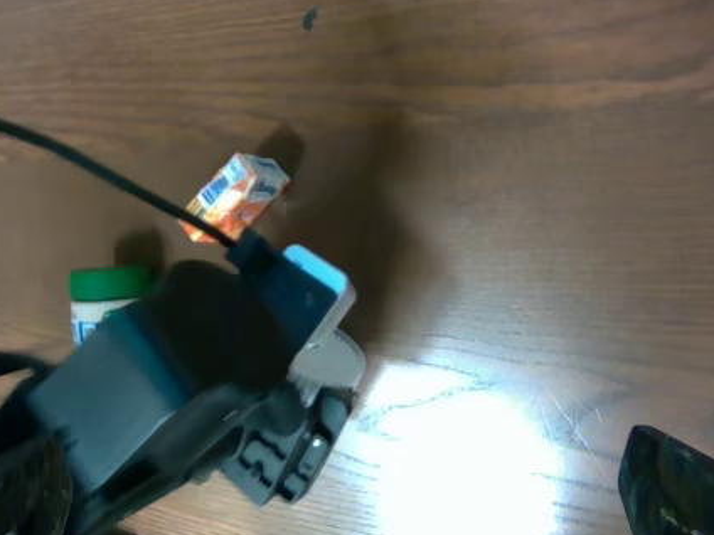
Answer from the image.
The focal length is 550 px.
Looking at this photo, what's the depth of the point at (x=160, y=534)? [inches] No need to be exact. 20 inches
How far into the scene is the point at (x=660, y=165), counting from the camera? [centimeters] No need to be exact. 34 centimeters
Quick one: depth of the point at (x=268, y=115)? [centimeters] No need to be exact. 43 centimeters
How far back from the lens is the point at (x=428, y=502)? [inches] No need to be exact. 16 inches
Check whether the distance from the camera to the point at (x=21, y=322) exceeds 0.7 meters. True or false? False
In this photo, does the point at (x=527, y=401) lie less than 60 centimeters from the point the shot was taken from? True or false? True
